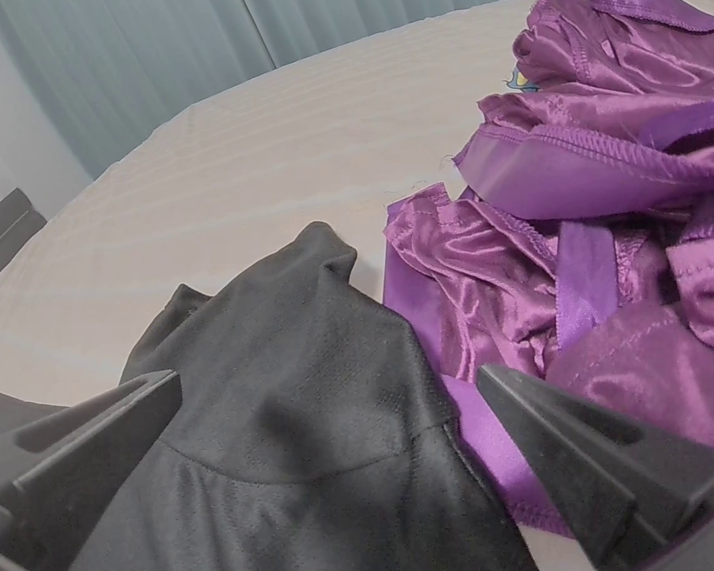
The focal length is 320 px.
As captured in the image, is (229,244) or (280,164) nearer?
(229,244)

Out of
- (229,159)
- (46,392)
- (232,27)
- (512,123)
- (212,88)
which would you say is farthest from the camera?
(212,88)

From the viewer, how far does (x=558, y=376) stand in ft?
0.25

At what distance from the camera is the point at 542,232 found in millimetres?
108

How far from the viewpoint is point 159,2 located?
89.1cm

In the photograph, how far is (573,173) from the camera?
3.47 inches

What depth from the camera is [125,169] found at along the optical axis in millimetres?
644

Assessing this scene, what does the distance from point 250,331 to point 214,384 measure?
3.1 centimetres

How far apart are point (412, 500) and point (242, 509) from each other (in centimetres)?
6.6

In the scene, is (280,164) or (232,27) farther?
(232,27)

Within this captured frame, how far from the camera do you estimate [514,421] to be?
7.9cm

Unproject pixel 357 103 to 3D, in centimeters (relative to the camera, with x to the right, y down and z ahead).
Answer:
(0.5, -23.8, 38.2)

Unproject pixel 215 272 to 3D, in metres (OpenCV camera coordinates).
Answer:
(-0.107, -0.007, 0.233)

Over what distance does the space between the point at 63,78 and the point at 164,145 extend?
1.53 m

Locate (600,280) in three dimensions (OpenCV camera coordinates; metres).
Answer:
(0.069, 0.002, 0.081)

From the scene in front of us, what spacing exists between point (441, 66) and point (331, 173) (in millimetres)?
276

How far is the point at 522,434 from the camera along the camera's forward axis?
0.248ft

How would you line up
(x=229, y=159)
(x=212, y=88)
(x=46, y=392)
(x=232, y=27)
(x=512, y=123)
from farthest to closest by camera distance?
(x=212, y=88) → (x=232, y=27) → (x=229, y=159) → (x=46, y=392) → (x=512, y=123)

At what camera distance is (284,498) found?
11.4 cm

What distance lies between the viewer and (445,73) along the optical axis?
0.36 meters

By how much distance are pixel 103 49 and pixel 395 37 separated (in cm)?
156.5

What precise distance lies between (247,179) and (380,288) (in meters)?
0.23
